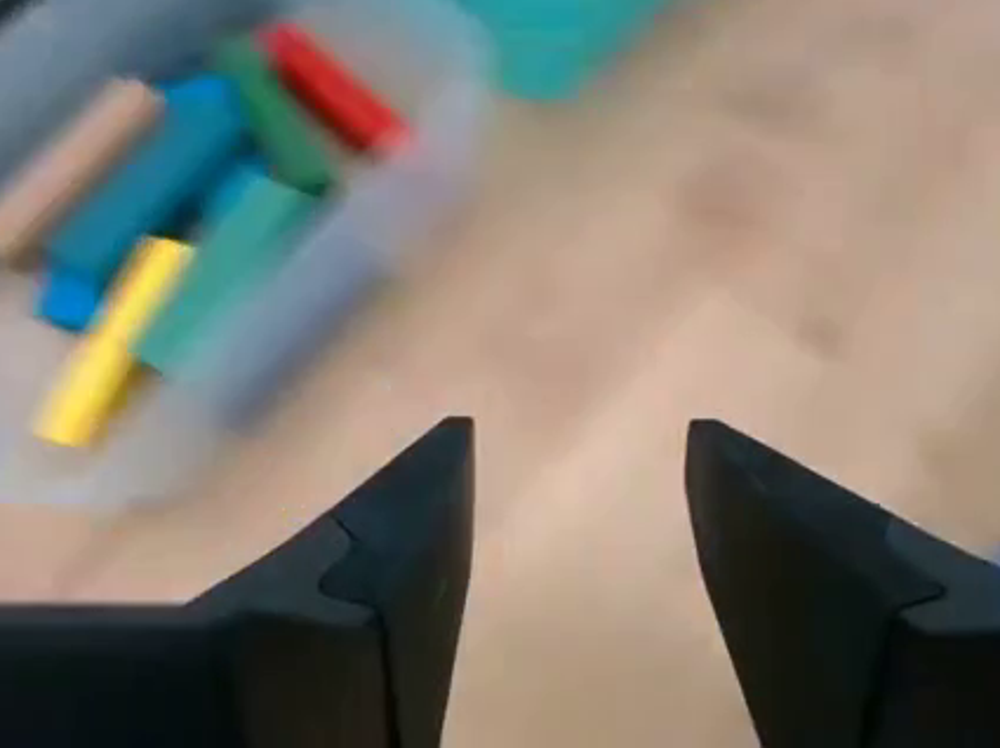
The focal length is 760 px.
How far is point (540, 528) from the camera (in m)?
0.242
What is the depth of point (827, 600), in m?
0.068
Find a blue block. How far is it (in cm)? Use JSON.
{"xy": [71, 292], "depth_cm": 25.4}
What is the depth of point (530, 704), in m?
0.225
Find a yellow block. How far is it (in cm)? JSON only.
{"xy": [88, 393], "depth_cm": 23.8}
